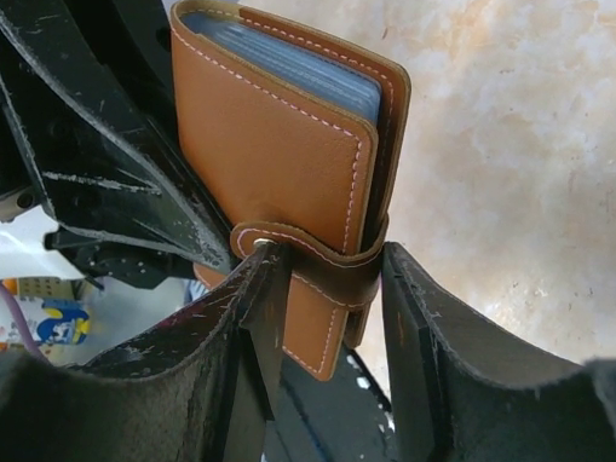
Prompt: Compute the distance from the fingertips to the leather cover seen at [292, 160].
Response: 3.2 cm

